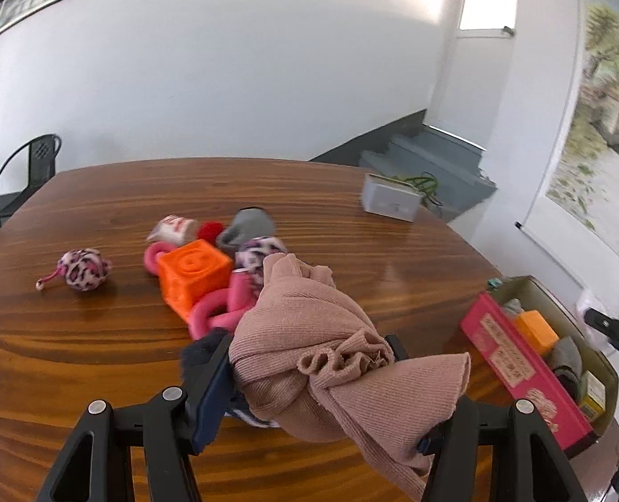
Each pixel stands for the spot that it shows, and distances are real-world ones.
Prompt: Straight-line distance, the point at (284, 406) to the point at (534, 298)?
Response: roughly 439 millimeters

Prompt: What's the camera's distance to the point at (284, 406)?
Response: Maybe 87 millimeters.

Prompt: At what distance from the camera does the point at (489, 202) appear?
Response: The depth is 1293 millimeters.

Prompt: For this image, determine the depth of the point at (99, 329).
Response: Maybe 196 millimeters.

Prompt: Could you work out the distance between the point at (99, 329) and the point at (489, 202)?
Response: roughly 1677 millimeters

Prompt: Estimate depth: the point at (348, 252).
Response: Depth: 385 millimeters.

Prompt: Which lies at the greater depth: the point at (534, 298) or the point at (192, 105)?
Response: the point at (192, 105)

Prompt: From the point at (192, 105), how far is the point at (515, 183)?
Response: ~1968 millimeters

